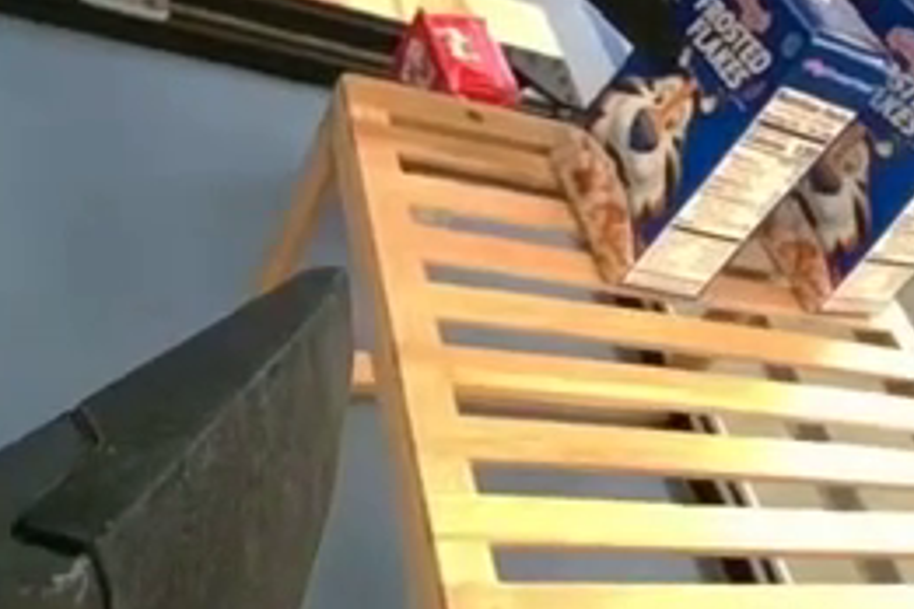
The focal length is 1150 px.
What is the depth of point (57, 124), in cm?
60.4
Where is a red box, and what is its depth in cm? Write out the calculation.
Position in the image: (449, 57)
Opposite edges: (404, 41), (509, 67)
Apparent span = sqrt((509 - 404)**2 + (67 - 41)**2) = 108 px
Actual span ~ 6.1 cm
Distance = focal length * actual span / apparent span = 1150 * 6.1 / 108 = 65.0 cm
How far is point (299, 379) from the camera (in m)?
0.088
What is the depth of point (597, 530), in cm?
33.6
